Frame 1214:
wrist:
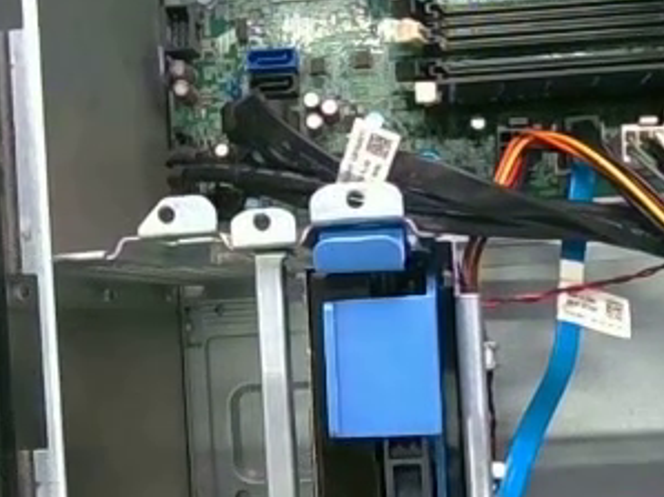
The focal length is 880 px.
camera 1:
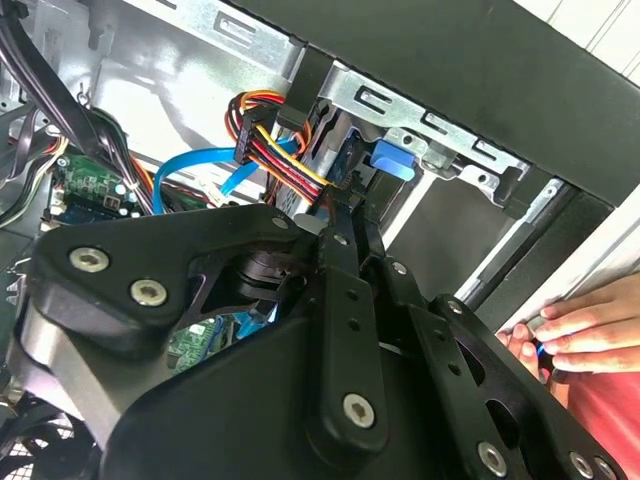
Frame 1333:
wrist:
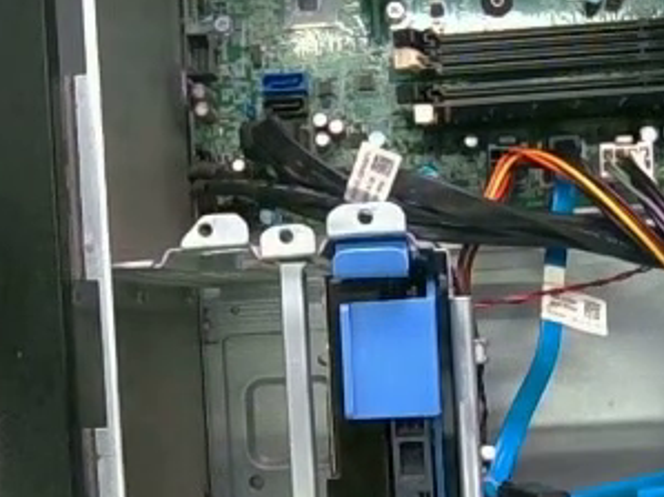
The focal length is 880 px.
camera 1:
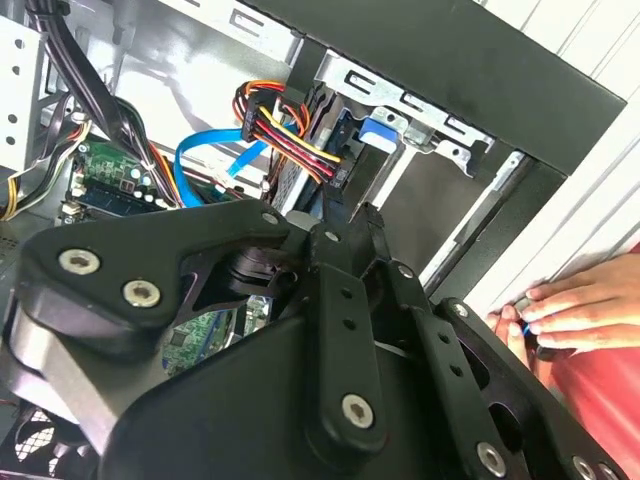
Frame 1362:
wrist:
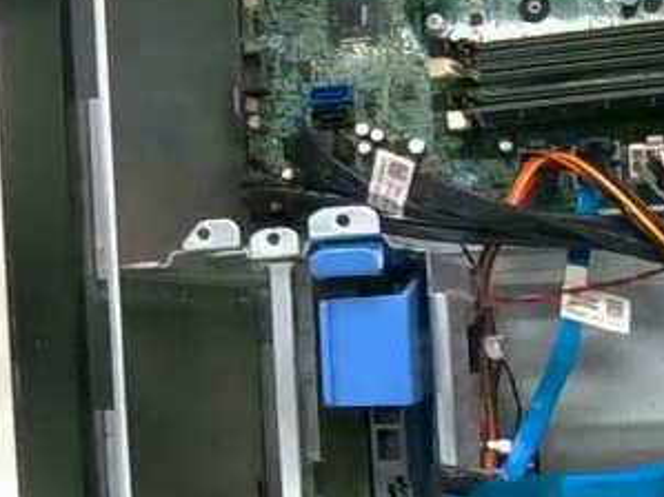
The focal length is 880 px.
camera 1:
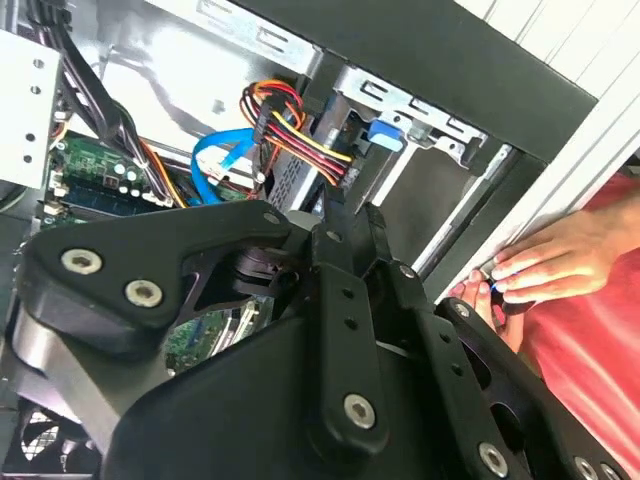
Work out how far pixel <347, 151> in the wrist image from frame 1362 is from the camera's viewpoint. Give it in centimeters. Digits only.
34.6

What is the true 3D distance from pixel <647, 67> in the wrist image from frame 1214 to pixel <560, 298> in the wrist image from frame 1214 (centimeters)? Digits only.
8.7

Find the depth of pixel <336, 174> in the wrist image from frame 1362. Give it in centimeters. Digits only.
30.0

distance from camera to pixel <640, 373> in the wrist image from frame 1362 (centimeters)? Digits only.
34.3

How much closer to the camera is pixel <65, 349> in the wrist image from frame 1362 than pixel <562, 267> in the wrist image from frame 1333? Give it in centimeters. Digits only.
7.4

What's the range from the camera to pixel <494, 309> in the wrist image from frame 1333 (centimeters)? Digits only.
34.8

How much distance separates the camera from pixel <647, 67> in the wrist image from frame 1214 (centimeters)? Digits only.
28.3

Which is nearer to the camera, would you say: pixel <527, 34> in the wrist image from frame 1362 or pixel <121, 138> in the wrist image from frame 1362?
pixel <121, 138> in the wrist image from frame 1362

